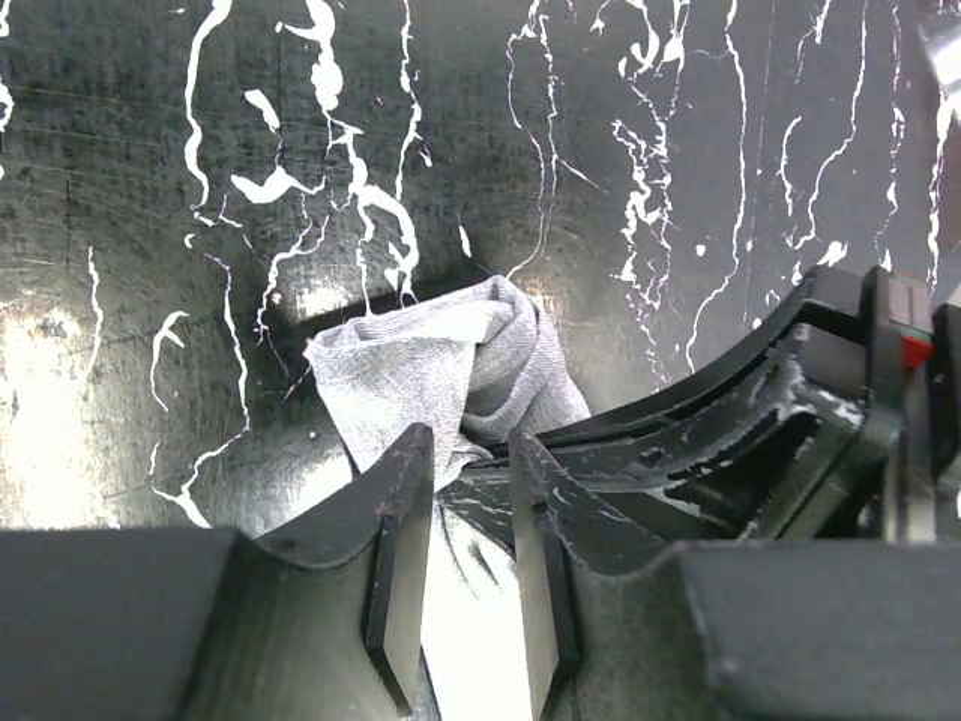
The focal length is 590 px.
* **tool tip to the cloth at <469, 364> along axis:** 21 millimetres
* **the cloth at <469, 364> horizontal offset from tool tip:** left: 2 millimetres
